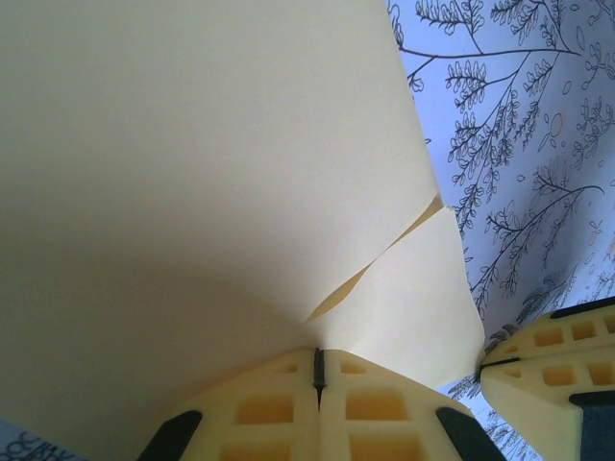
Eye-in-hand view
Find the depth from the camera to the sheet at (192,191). 6.6 cm.
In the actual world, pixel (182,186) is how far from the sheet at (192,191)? 0.2 cm.
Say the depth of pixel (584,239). 19.0 cm.
